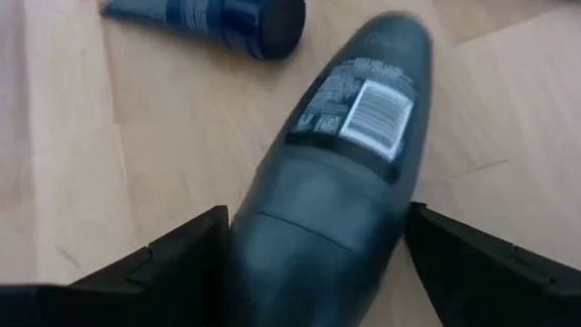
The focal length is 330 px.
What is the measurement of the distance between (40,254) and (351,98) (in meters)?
0.132

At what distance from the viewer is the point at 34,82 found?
151mm

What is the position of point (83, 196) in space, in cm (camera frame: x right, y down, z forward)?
(-8.4, 1.3, 13.2)

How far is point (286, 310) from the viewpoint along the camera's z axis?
7.8cm

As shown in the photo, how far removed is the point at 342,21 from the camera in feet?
0.426

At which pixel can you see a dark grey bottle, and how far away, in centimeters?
(343, 171), 8.6 centimeters

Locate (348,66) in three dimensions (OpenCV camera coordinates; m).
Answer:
(0.017, -0.029, 0.100)

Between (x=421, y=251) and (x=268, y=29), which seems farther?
(x=268, y=29)

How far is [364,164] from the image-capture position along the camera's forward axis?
0.088m

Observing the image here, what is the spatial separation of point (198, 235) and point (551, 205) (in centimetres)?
10.5

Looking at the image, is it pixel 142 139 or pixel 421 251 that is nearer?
pixel 421 251

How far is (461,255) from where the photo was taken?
8.0 cm

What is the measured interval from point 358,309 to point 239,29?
98mm

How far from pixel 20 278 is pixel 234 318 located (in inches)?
4.16

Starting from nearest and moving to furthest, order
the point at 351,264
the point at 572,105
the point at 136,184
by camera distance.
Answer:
the point at 351,264 → the point at 572,105 → the point at 136,184

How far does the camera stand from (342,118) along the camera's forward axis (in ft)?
0.298

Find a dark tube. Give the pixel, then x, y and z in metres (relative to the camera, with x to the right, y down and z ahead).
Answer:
[217,9], at (-0.026, -0.055, 0.119)

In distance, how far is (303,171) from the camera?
0.286ft

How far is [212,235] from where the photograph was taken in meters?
0.090
